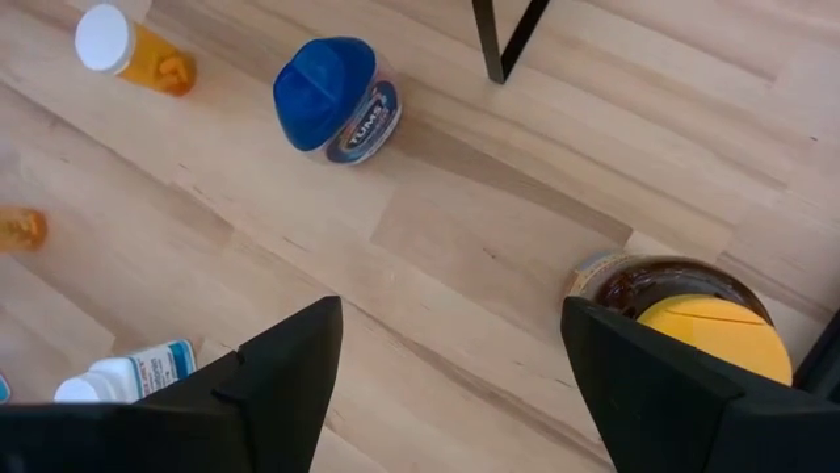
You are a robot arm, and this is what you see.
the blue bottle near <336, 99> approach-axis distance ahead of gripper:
14.2 centimetres
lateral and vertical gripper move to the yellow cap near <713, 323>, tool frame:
right by 8.9 centimetres / down by 2.1 centimetres
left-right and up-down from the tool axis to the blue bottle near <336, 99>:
left by 5.4 centimetres / up by 4.5 centimetres
